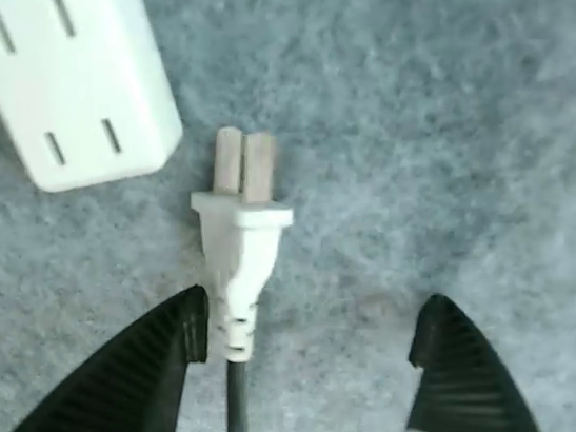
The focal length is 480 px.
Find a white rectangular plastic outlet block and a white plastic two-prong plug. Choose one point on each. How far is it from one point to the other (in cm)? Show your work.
White rectangular plastic outlet block: pixel (59, 40), depth ≈ 9.4 cm
White plastic two-prong plug: pixel (244, 222), depth ≈ 11.5 cm
Offset across the image ≈ 5.1 cm
Depth offset = 11.5 - 9.4 = 2.1 cm
Distance = √(offset across the image² + depth offset²) = √(5.1² + 2.1²) = 5.5 cm
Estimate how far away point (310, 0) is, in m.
0.107
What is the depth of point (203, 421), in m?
0.169
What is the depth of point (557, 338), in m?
0.147
